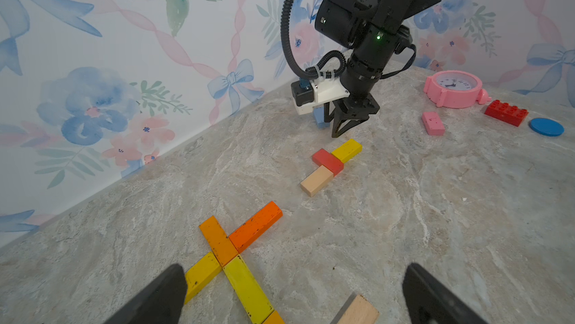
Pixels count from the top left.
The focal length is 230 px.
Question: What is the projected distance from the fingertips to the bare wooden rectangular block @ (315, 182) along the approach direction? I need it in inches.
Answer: Close to 11.0 in.

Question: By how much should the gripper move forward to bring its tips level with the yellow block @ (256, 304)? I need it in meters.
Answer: About 0.110 m, forward only.

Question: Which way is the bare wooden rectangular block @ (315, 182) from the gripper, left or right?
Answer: Right, as far as I can tell.

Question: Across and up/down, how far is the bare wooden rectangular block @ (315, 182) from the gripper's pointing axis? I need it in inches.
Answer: You'd move 1.4 in to the right and 6.4 in down.

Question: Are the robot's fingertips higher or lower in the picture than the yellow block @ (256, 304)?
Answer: The robot's fingertips are higher in the picture.

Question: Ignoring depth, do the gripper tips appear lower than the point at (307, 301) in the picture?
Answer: No.

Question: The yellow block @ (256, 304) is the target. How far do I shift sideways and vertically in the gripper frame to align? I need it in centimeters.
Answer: To center the yellow block @ (256, 304) on the tool axis, the gripper moves 5.1 cm to the left and 21.7 cm down.

